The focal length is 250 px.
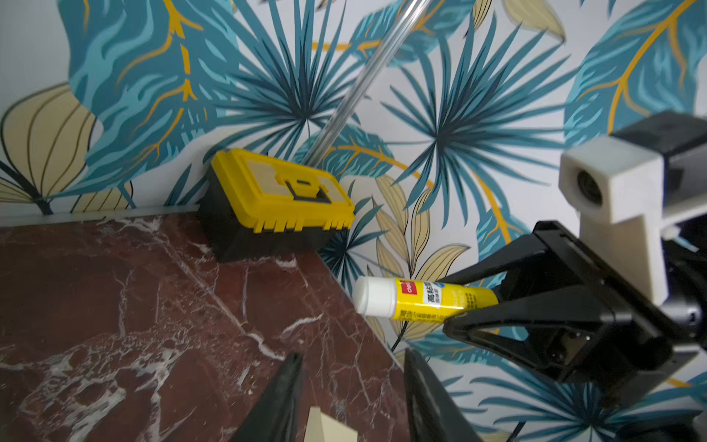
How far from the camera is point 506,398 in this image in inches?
25.21

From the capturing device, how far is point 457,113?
0.61 m

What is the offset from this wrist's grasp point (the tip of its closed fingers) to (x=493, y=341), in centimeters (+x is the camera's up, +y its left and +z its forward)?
(-2.4, -9.3, 6.8)

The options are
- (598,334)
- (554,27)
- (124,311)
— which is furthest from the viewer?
(554,27)

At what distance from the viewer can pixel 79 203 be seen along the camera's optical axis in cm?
41.7

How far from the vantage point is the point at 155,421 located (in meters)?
0.31

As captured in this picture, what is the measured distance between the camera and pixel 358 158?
29.28 inches

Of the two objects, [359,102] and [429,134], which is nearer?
[429,134]

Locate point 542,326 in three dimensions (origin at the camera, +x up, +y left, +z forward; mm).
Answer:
(-58, -110, 143)

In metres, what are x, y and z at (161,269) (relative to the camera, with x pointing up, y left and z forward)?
(-0.081, 0.337, 0.436)

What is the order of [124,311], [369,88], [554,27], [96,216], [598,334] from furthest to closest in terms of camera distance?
[369,88], [554,27], [96,216], [124,311], [598,334]

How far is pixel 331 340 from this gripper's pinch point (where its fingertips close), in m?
0.54

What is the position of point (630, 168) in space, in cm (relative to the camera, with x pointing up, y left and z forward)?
(2.1, -11.9, 10.6)

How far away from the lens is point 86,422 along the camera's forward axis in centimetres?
27.8

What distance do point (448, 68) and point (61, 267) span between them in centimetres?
81.1

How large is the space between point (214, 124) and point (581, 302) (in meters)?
0.58

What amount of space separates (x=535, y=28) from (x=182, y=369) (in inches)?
34.77

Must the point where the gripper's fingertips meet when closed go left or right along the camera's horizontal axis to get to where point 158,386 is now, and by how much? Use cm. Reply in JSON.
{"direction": "left", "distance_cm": 26.4}

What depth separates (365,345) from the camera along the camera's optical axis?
0.65 meters

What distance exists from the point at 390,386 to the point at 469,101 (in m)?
0.68

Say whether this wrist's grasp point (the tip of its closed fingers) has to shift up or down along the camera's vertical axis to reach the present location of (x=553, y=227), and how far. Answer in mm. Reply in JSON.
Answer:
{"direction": "up", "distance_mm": 45}

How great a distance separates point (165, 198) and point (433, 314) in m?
0.60

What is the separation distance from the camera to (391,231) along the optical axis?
72.1 centimetres

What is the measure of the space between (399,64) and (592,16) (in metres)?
0.39

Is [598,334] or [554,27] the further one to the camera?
[554,27]

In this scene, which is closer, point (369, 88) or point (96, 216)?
point (96, 216)

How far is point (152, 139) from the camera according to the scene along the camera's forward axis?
1.407 ft
